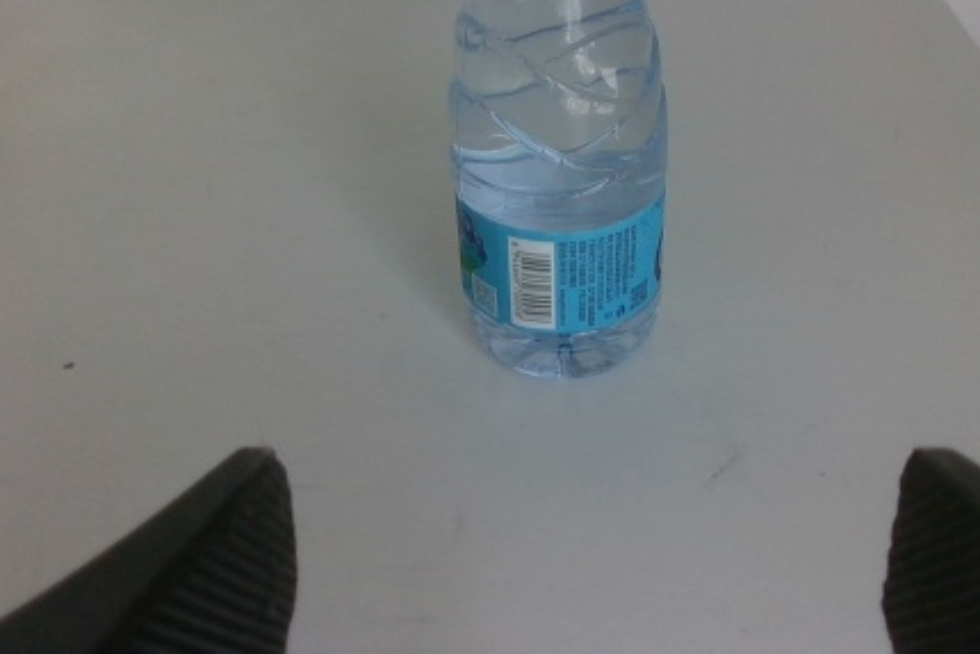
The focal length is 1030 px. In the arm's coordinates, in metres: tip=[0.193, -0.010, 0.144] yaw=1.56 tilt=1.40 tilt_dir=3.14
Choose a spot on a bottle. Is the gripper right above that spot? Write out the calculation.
Bottle: at (557, 96)
Spot straight below the gripper: below the image
Error right in the image: about -0.001 m
Error up in the image: about 0.168 m
Image right, in the arm's axes = (cos(yaw), sin(yaw)) = (cos(1.56), sin(1.56)) = (0.011, 1.000)
Image up, in the arm's axes = (-sin(yaw), cos(yaw)) = (-1.000, 0.011)
Move = error right * image right + error up * image up = -0.001 * (0.011, 1.000) + 0.168 * (-1.000, 0.011) = (-0.168, 0.001) m
Target = tip + move = (0.193, -0.010) + (-0.168, 0.001) = (0.025, -0.009) m
Length of the move = sqrt((-0.168)^2 + 0.001^2) = 0.168 m
Lined up (within 0.02 m)? 0.168 >= 0.02, so no
